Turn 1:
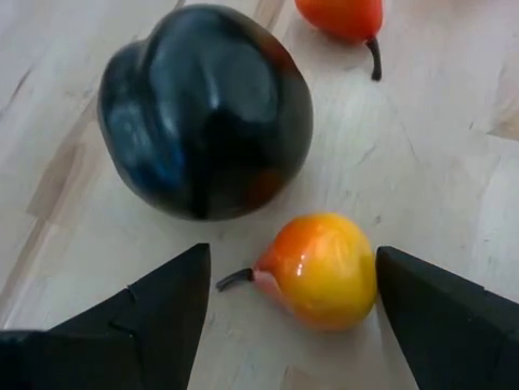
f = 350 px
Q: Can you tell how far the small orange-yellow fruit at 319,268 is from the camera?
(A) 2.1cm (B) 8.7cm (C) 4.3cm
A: (B)
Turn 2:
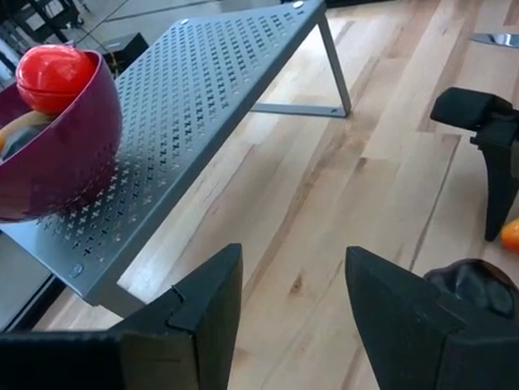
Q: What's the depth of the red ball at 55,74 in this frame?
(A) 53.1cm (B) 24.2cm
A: (B)
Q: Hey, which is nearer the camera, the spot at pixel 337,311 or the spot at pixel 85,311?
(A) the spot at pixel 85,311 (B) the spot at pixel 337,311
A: (B)
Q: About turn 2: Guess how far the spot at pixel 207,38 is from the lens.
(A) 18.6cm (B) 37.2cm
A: (B)
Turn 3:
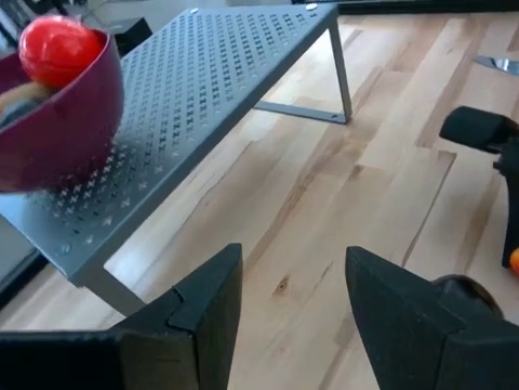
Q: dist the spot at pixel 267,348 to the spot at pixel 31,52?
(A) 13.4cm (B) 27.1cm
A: (B)
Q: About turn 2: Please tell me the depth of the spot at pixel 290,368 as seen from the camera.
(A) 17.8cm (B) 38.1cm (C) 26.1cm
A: (C)
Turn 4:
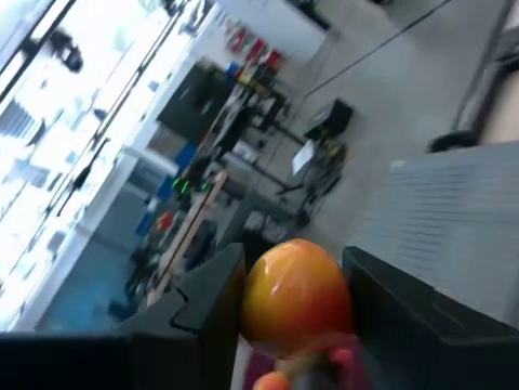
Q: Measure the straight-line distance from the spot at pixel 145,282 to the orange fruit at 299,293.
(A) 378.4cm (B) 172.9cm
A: (A)
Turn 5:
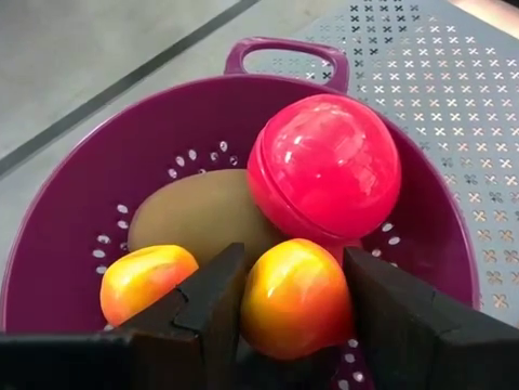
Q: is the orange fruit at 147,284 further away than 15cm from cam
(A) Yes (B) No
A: (B)
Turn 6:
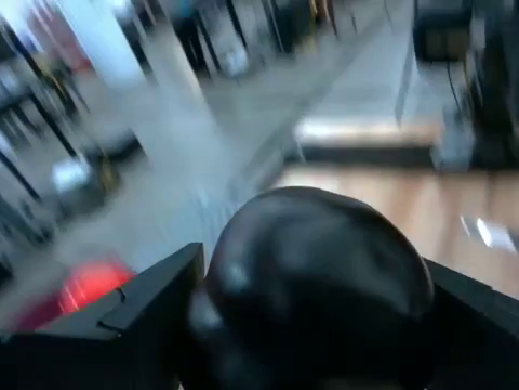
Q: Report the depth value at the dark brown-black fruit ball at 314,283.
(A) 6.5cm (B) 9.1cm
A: (A)
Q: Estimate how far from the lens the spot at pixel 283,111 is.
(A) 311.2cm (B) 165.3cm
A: (A)
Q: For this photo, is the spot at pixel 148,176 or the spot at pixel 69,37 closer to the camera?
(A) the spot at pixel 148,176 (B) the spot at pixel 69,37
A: (A)
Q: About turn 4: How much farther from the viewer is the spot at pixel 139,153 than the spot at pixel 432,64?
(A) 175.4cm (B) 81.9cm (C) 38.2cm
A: (A)
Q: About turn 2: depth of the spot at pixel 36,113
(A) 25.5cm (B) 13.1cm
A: (A)
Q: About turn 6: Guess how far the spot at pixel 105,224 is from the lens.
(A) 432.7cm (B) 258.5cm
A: (B)
